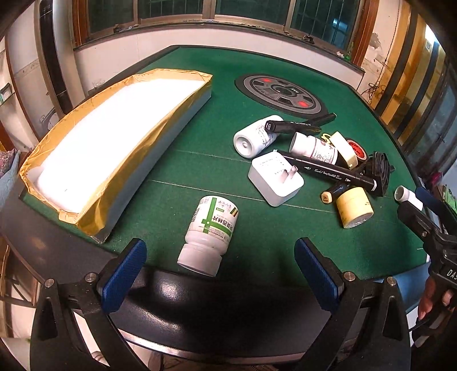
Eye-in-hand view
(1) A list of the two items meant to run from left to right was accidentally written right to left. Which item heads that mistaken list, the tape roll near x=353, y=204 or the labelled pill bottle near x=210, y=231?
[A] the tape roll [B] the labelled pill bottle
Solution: [A]
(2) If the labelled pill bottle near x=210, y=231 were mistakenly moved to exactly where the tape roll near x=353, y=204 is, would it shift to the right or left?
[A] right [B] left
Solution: [A]
